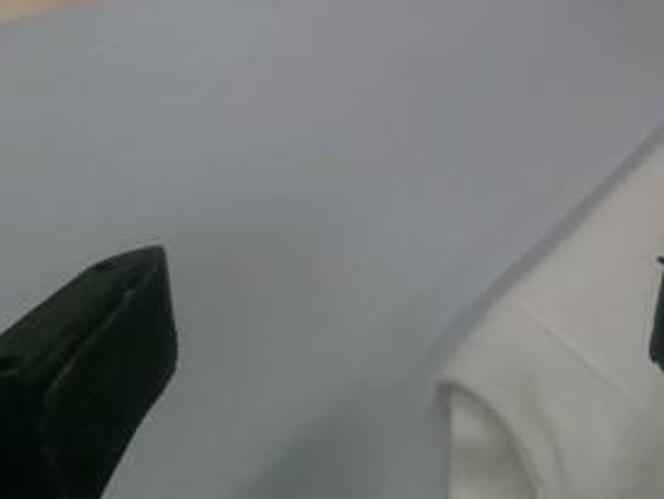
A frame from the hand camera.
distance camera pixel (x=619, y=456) 6in
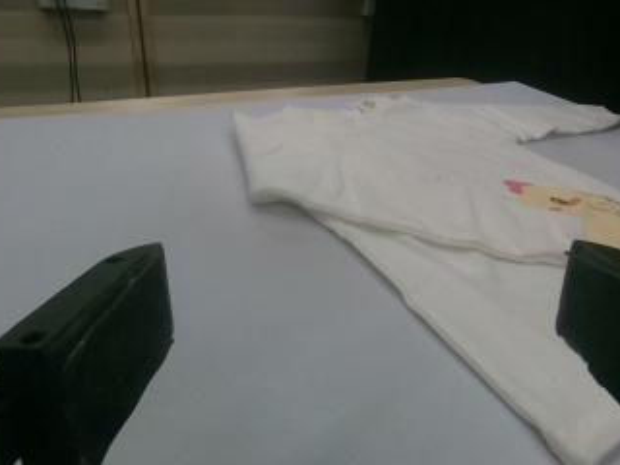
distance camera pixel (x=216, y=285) 9in
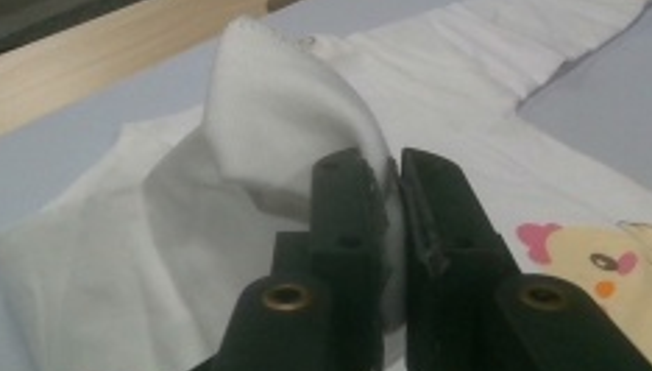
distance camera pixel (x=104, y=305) 10in
